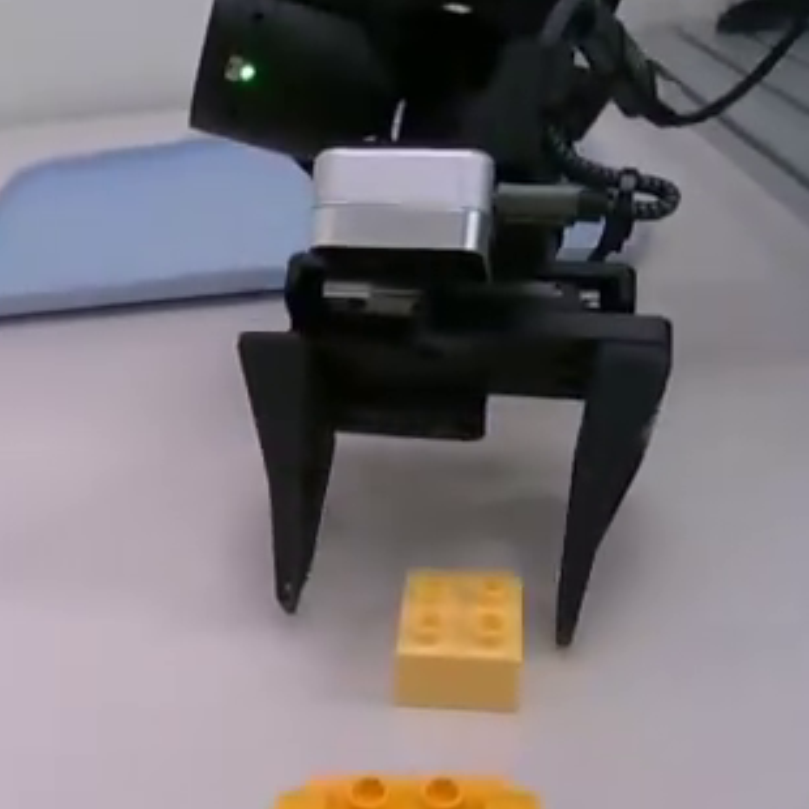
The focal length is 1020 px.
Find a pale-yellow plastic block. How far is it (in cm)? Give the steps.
Pixel: (463, 617)
Opposite edges: (457, 705), (463, 572)
Size in pixels = sqrt((463 - 457)^2 + (705 - 572)^2) = 133 px
True size: about 3.7 cm
Distance = focal length * true size / size in pixels = 1020 * 3.7 / 133 = 28.4 cm
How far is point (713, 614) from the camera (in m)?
0.292
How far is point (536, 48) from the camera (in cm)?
29.0
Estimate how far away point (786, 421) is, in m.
0.373
